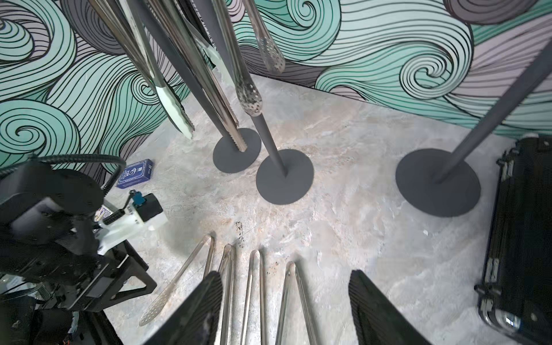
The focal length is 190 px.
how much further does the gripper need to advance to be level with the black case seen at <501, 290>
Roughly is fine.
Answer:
10cm
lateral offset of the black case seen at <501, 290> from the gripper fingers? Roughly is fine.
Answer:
29cm to the right
